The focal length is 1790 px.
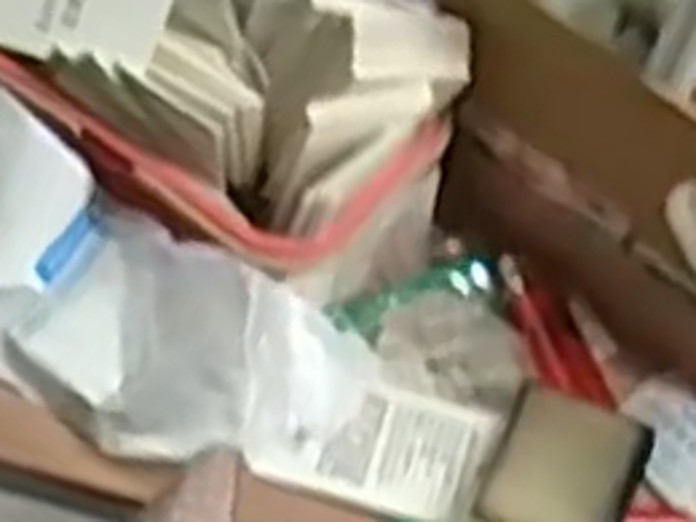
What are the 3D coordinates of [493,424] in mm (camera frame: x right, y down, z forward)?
(47, 53, 593)

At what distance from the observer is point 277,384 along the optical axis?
578mm

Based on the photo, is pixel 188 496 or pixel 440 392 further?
pixel 440 392

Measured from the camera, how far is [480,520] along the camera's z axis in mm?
570

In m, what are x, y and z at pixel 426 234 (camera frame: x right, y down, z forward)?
(0.027, -0.009, 0.630)

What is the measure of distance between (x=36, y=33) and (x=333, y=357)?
0.488 ft

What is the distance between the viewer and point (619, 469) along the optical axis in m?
0.58

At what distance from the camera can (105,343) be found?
1.932ft

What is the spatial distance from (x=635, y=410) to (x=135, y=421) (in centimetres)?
17.0

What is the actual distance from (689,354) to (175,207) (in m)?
0.18

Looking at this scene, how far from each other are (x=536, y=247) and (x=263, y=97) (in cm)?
10.9

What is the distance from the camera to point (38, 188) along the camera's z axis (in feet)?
1.95

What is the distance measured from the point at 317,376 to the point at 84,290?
83 mm

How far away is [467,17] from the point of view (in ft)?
1.94

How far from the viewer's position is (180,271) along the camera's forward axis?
58.1cm

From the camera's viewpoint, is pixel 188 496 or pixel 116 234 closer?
pixel 188 496

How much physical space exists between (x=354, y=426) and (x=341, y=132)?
100 mm

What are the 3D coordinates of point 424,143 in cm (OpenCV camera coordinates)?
(2.5, -3.9, 59.9)

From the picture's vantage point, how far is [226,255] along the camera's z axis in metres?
0.58

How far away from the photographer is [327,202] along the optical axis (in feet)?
1.84
